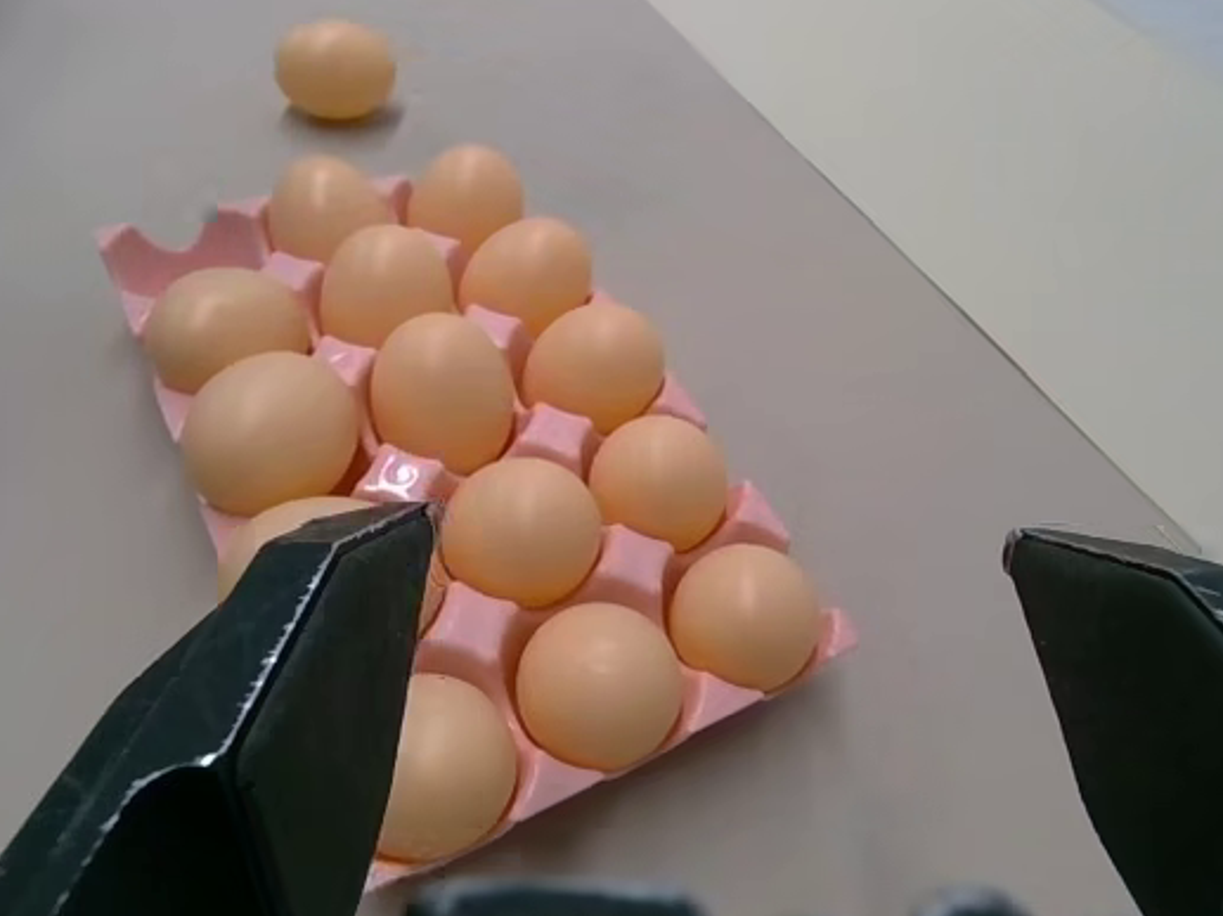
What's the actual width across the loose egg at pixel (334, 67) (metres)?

The loose egg at pixel (334, 67): about 0.050 meters.

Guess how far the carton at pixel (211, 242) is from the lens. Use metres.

About 0.315 meters.

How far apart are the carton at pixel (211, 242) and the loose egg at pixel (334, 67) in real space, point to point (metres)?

About 0.119 meters.

